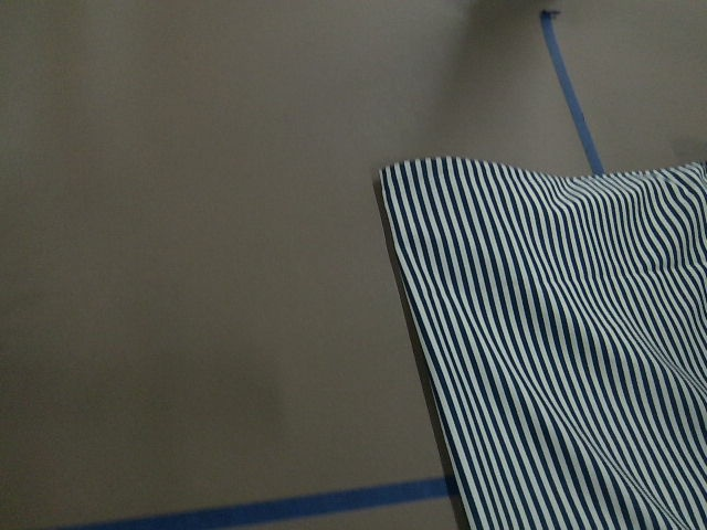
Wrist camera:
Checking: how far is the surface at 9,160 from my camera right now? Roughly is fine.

29 cm.

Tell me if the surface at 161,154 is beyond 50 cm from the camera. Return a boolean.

False

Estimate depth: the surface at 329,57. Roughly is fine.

36 cm.

